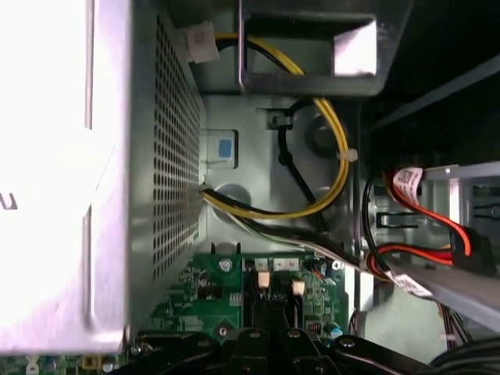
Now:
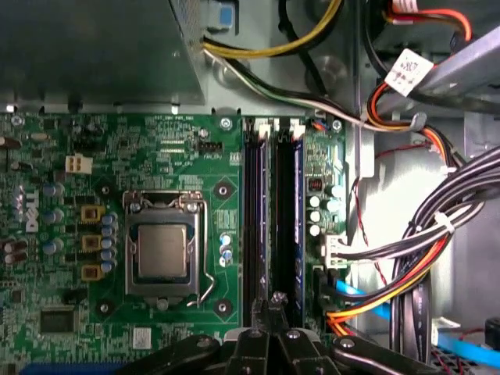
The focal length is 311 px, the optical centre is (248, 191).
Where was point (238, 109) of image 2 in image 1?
[238, 245]
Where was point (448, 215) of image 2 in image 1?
out of view
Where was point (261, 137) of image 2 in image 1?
[260, 285]
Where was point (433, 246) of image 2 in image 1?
out of view
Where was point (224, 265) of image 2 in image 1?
out of view
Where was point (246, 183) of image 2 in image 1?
[246, 325]
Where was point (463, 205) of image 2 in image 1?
out of view
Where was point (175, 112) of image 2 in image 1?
hidden
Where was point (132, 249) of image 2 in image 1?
out of view
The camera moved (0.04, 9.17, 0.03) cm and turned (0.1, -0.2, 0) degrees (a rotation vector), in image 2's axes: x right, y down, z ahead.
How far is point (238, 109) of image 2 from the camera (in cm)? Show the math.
In image 1: (238, 245)
Lens distortion: small
With the camera's turn undone = (238, 245) rotated by (-0.1, 0.2, 0) degrees = (239, 246)
Disparity in y = 246 − 109 = 137 px
Pixels from centre = 246 − 191 = 55 px
Depth = (focal length × move down − pixels from centre × move ahead) / disparity = (311 × 9.17 − 55 × 0.03) / 137 = (2851.87 − 1.65) / 137 = 2850.22 / 137 = 20.8 cm
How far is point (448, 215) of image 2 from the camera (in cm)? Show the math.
In image 1: out of view, so can't triangulate
Depth ≈ 15.4 cm
